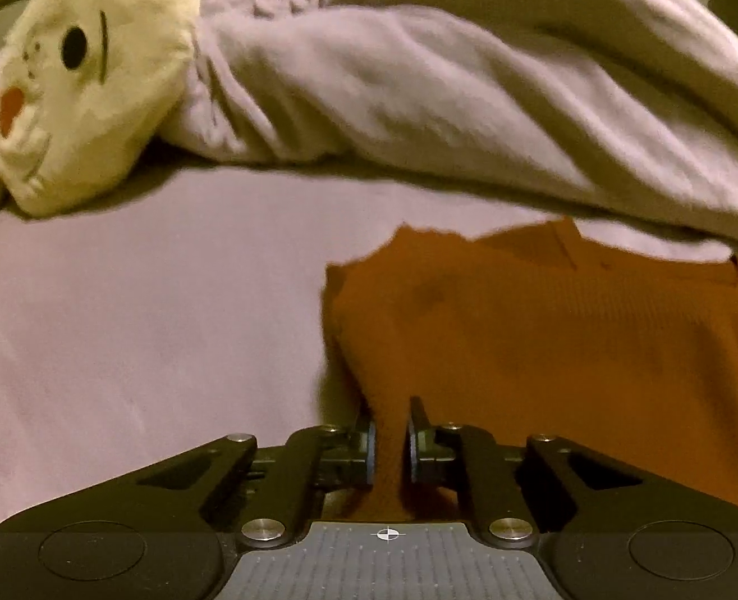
Input: Estimate depth: the point at <70, 61>. A rough figure will do.
Output: 25 cm
Input: Less than 3 cm from the camera: is that where the point at <200, 514> is? Answer yes or no.
Output: no
Input: Identify the one closer to the camera: the point at <345, 463> or the point at <302, 130>.
Output: the point at <345, 463>
Input: Can you tell if the point at <216, 293> is more than 12 cm away from the camera? Answer yes or no.
Output: yes
Input: what depth is the point at <63, 330> at
A rough figure will do.
Output: 23 cm
Input: Could you tell me how far apart the point at <63, 330> and the point at <200, 514> really are? A rough figure will do.
Output: 25 cm
